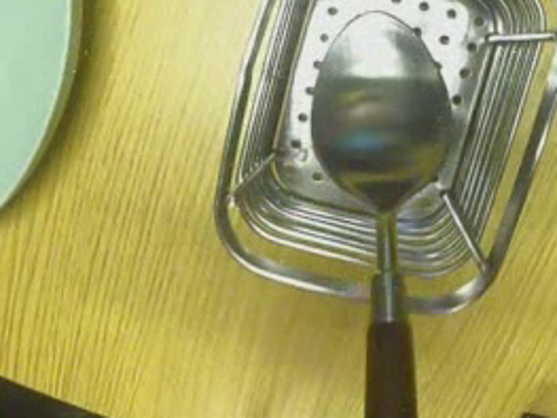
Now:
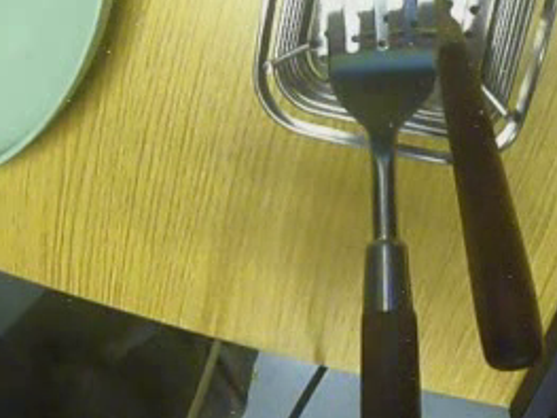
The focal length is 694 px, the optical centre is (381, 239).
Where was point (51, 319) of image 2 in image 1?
out of view
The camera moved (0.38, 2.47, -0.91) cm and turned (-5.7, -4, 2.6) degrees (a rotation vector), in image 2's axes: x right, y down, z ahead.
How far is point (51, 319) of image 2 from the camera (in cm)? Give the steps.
Same point in image 1: out of view, so can't triangulate
Depth ≈ 70.9 cm
